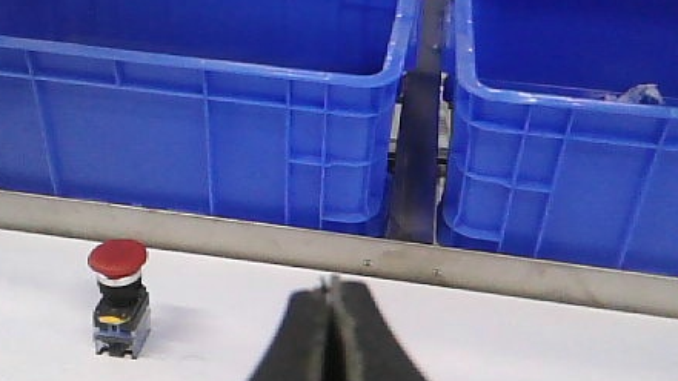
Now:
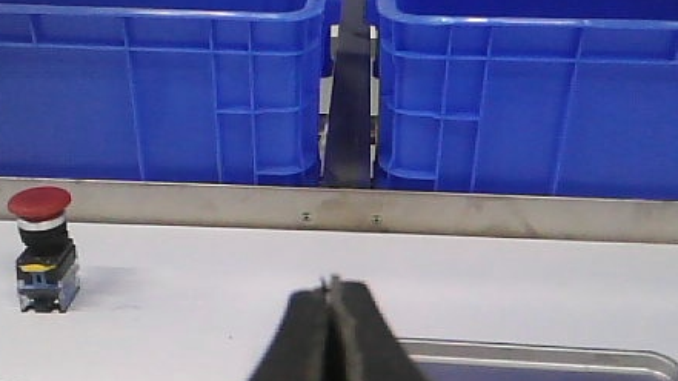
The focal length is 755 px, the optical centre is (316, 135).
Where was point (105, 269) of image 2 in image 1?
[174, 309]
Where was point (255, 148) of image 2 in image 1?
[323, 195]
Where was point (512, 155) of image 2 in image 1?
[581, 227]
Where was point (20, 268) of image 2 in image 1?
[97, 318]
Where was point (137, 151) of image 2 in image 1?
[208, 186]
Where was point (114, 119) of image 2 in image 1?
[188, 157]
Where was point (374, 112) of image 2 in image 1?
[442, 147]
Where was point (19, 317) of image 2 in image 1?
[94, 360]
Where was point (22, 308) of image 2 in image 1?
[97, 350]
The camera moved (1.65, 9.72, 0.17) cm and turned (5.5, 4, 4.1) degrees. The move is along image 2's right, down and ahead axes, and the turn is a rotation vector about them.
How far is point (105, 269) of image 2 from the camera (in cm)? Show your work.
Match in image 1: (174, 309)
Lens distortion: small
Without the rotation = (174, 309) rotated by (-5.5, -4, -4.1) degrees = (130, 403)
Disparity in y = 403 − 269 = 134 px
Pixels from centre = 403 − 135 = 268 px
Depth = (focal length × move down − pixels from centre × move ahead) ÷ disparity = (755 × 9.72 − 268 × 0.17) ÷ 134 = (7338.6 − 45.56) ÷ 134 = 7293.04 ÷ 134 = 54.4 cm
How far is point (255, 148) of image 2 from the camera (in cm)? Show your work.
Match in image 1: (323, 195)
Lens distortion: small
Without the rotation = (323, 195) rotated by (-5.5, -4, -4.1) degrees = (277, 270)
Disparity in y = 270 − 148 = 122 px
Pixels from centre = 270 − 135 = 135 px
Depth = (focal length × move down − pixels from centre × move ahead) ÷ disparity = (755 × 9.72 − 135 × 0.17) ÷ 122 = (7338.6 − 22.95) ÷ 122 = 7315.65 ÷ 122 = 60.0 cm
